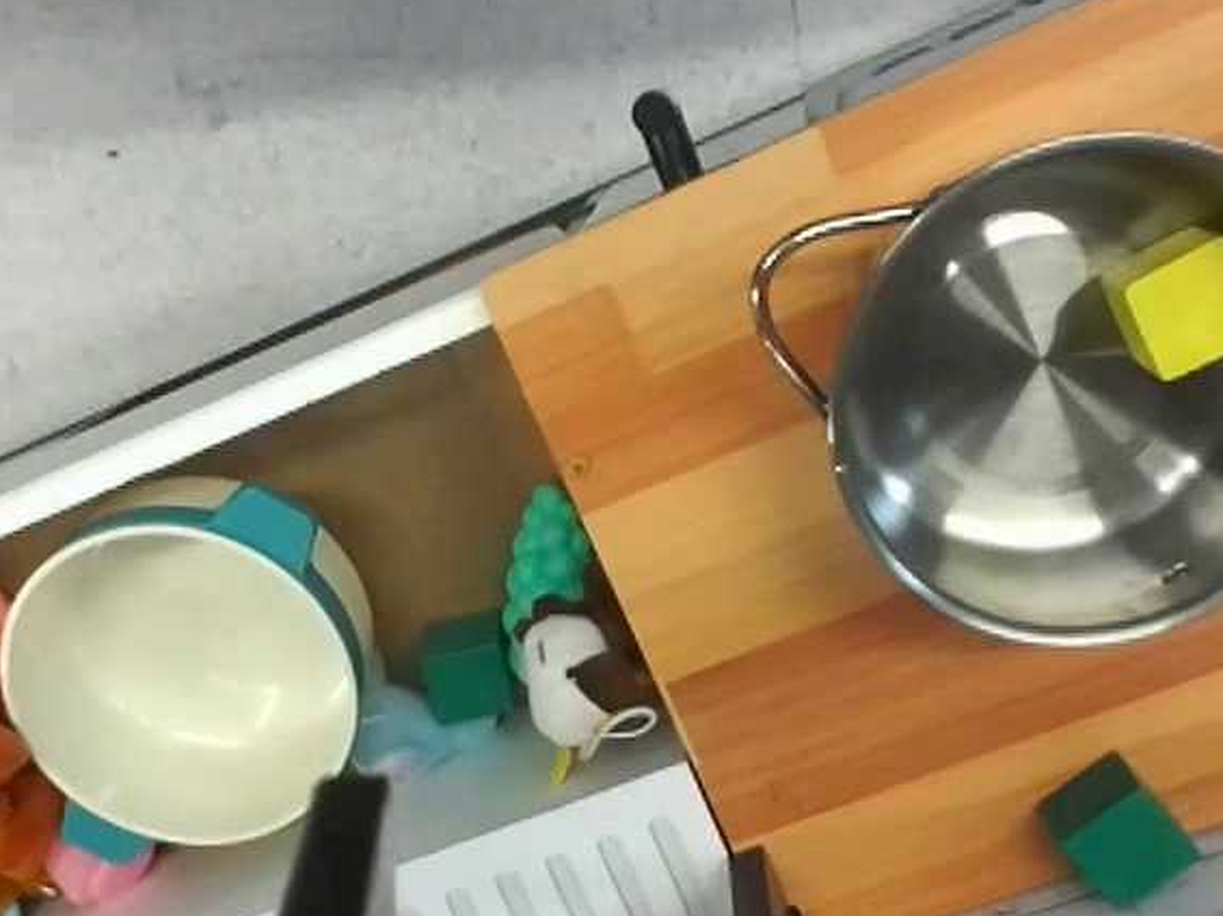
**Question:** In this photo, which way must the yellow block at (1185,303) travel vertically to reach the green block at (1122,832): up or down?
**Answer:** Down.

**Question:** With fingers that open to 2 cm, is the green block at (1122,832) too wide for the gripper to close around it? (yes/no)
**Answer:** Yes.

